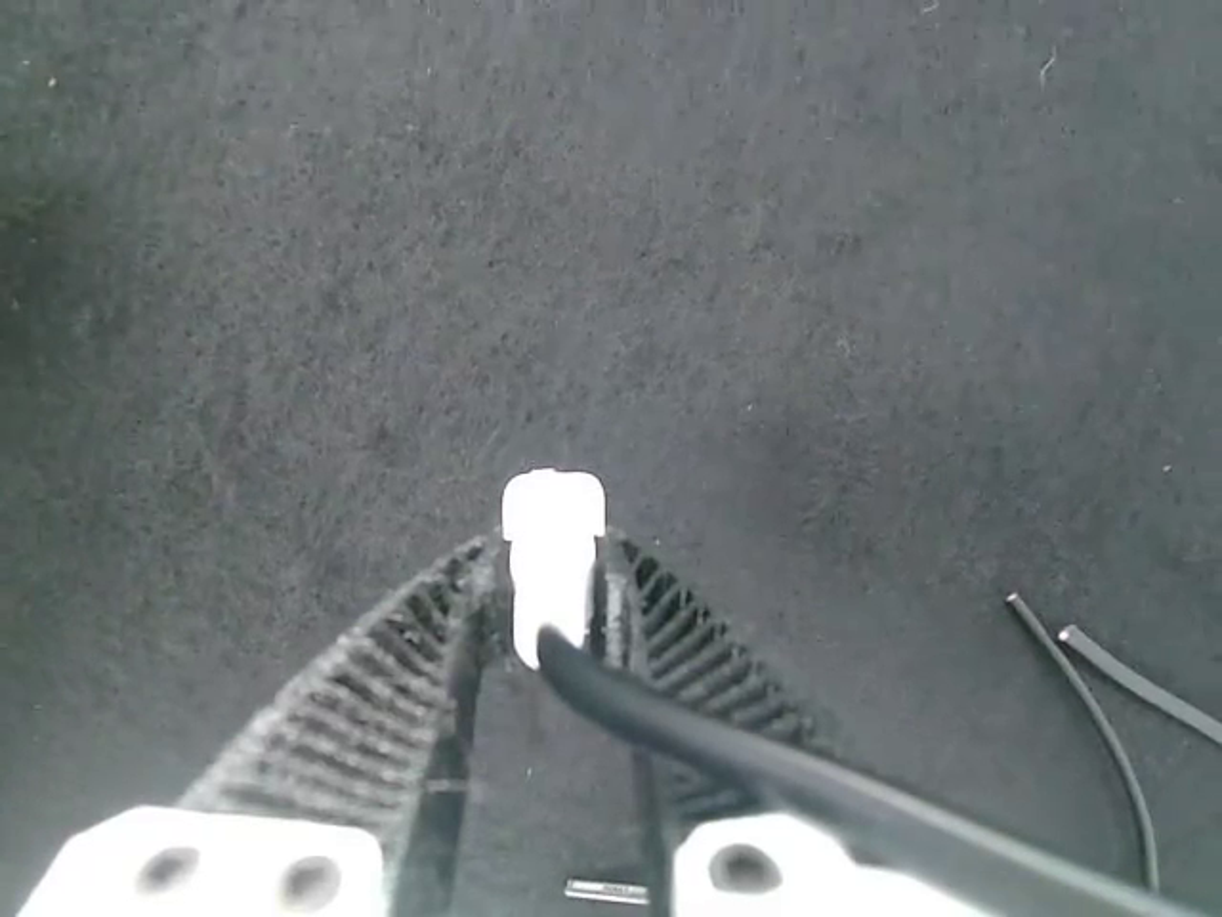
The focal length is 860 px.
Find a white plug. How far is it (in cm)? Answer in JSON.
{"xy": [554, 511], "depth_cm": 12.6}
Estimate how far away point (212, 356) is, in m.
0.20
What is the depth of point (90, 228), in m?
0.20
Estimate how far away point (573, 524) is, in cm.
12.6
